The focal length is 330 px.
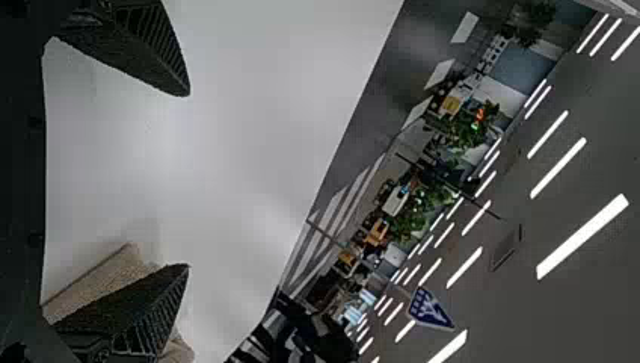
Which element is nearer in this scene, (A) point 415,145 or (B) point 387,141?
(B) point 387,141

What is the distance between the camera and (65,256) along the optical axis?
221mm

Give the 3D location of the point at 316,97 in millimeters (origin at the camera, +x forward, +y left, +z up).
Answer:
(410, 5, 103)

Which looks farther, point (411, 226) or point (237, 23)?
point (411, 226)

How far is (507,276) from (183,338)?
4869 millimetres

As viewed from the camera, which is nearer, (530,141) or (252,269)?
(252,269)

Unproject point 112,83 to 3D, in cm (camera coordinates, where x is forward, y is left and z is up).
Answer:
(18.0, 11.6, 5.4)

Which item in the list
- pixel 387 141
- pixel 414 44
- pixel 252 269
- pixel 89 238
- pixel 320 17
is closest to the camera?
pixel 89 238

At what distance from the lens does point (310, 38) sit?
1.055ft

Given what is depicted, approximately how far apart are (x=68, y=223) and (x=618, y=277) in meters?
3.752

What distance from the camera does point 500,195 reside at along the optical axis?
22.062 feet

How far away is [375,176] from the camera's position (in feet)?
20.843

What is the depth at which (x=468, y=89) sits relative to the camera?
7854 mm

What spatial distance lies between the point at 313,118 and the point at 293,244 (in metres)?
0.368

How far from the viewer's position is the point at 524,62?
25.772 ft

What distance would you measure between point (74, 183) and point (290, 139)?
0.255 meters

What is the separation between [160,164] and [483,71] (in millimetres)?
9042

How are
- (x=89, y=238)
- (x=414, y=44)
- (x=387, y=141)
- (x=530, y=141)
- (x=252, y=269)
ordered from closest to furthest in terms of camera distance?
(x=89, y=238) → (x=252, y=269) → (x=414, y=44) → (x=387, y=141) → (x=530, y=141)

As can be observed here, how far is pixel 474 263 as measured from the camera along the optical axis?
567.6cm

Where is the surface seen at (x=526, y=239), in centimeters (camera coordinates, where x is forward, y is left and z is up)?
(455.6, -289.1, -83.6)

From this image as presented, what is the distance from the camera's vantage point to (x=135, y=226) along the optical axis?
0.264m

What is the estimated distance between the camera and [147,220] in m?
0.271

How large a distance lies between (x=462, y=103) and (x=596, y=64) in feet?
8.337
